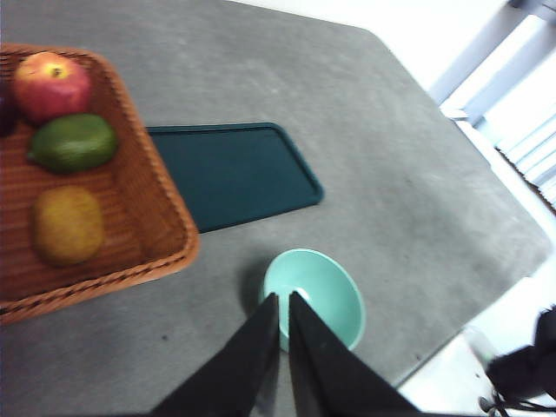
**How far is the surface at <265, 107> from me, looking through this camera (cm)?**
Roughly 68.2 cm.

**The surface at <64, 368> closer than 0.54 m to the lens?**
Yep.

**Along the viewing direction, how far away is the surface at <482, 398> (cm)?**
Roughly 51.2 cm.

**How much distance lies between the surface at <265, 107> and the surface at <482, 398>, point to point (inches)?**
Roughly 21.2 in.

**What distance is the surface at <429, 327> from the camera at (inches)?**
Roughly 21.7 in.

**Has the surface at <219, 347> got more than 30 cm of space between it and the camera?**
Yep.

